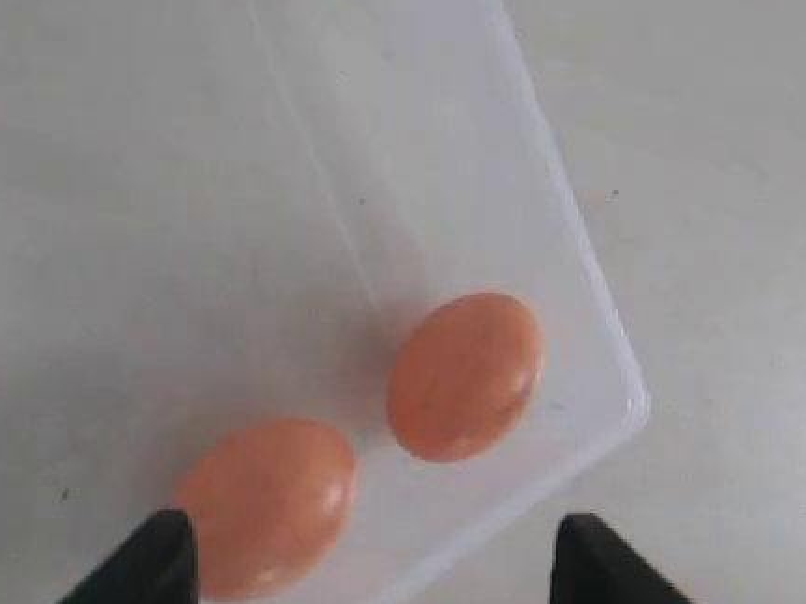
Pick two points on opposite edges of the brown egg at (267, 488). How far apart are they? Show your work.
Physical size ≈ 4.3 cm
Opposite edges: (250, 428), (294, 580)
Size in pixels = √((294 - 250)² + (580 - 428)²) = 158 px
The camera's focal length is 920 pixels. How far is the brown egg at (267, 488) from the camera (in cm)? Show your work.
Depth = focal length · physical size / size in pixels = 920 · 4.3 / 158 = 25.0 cm
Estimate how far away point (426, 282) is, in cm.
31.5
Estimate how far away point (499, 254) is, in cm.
32.8
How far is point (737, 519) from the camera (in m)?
0.377
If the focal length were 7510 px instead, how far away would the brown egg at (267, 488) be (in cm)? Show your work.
Depth = focal length · physical size / size in pixels = 7510 · 4.3 / 158 = 204.4 cm
